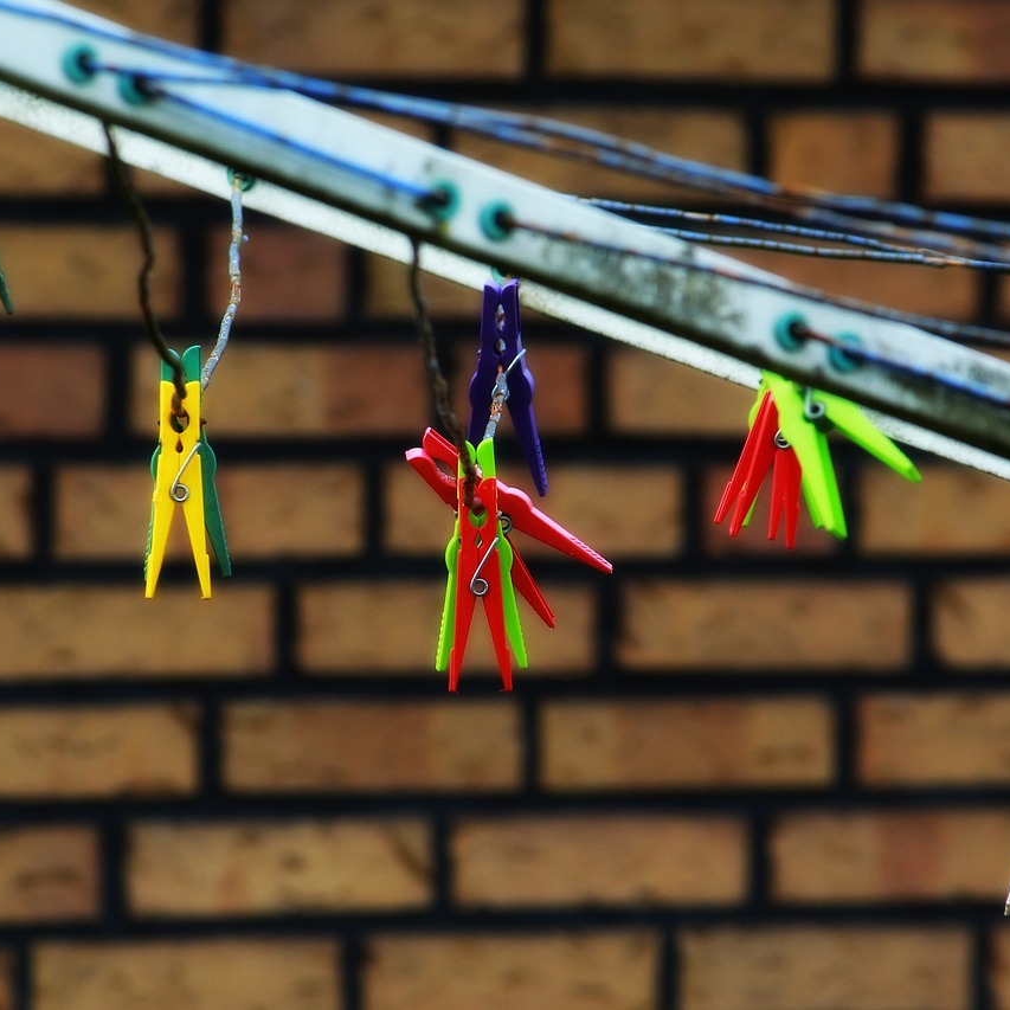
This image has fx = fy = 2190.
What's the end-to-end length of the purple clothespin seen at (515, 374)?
Around 0.08 metres
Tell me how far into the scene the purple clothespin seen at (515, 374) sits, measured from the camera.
Around 0.88 metres
